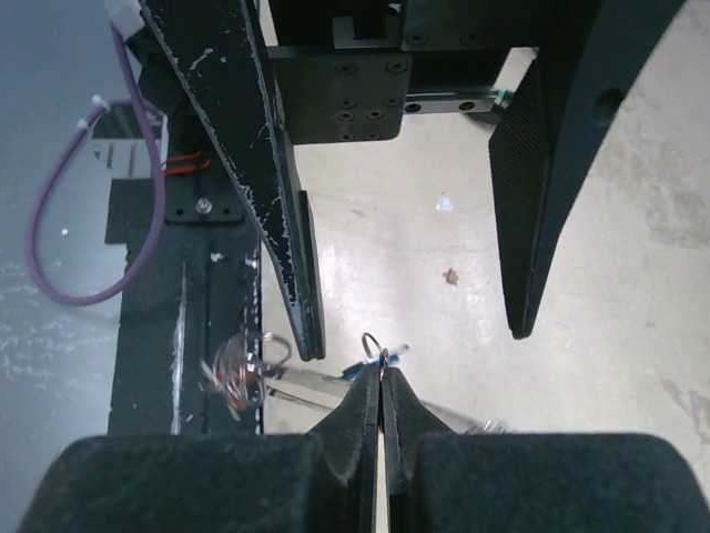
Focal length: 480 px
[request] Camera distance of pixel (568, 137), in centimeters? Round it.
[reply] 12 centimeters
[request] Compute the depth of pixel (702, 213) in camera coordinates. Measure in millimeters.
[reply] 511 millimeters
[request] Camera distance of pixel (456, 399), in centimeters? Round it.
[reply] 41 centimeters
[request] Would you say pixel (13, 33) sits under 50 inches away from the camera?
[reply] yes
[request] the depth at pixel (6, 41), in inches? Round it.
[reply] 20 inches
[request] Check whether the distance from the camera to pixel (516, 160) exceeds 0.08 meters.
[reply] yes
